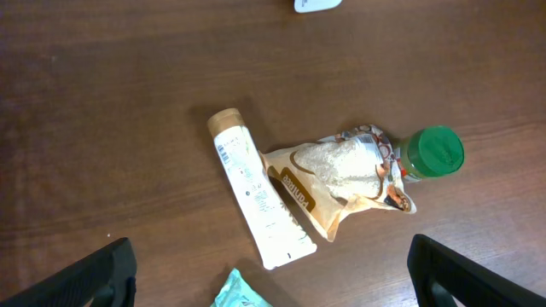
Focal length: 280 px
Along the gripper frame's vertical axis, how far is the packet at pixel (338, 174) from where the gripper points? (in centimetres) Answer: In the gripper frame, the vertical correction needed to align with the packet at pixel (338, 174) is 12 cm down.
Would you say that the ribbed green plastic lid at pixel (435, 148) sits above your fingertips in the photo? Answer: Yes.
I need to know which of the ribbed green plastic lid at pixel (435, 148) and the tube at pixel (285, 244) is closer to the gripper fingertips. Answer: The tube.
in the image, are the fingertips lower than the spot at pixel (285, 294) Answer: No.
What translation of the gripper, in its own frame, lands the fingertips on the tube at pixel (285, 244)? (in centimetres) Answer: The TCP reaches the tube at pixel (285, 244) after a tool-frame translation of 1 cm to the right, 17 cm down and 18 cm forward.
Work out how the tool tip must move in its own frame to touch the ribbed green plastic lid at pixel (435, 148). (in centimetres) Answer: The gripper should go 21 cm to the right, 8 cm down and 25 cm forward.
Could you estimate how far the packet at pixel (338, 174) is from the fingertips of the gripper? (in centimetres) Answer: It's 30 cm.
